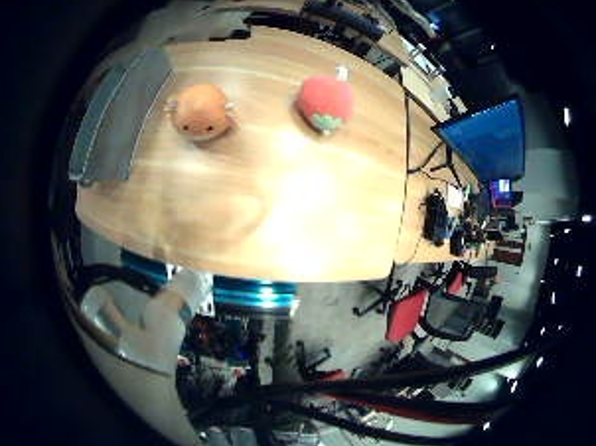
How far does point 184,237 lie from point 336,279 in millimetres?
370

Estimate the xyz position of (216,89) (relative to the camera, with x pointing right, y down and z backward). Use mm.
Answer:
(-140, -204, -163)

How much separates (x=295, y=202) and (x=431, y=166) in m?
0.664

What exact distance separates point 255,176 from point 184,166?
16.1cm

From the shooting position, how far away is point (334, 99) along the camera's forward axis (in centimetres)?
22.4

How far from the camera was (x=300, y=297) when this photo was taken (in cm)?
120.1

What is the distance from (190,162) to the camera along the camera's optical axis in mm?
263

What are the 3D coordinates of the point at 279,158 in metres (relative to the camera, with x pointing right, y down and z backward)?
(-0.043, -0.136, -0.302)

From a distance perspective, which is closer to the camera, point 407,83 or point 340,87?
point 340,87

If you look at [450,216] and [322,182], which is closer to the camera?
[322,182]

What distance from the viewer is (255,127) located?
28.1cm

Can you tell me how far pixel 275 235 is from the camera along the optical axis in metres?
0.322

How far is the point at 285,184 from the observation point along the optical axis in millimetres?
313

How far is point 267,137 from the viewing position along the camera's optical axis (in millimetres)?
290

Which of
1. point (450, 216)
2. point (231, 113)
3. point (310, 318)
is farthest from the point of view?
point (310, 318)

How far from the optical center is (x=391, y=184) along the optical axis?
1.241 feet

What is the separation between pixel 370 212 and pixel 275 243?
0.841 feet

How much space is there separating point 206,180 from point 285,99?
25.8cm

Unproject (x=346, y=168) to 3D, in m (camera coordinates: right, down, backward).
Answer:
(0.118, -0.133, -0.339)

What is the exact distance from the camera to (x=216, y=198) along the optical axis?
0.286 metres

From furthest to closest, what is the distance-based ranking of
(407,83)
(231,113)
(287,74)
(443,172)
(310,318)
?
(310,318) > (443,172) > (407,83) > (287,74) > (231,113)

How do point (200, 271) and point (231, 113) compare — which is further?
point (200, 271)

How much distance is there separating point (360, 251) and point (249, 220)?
287 millimetres
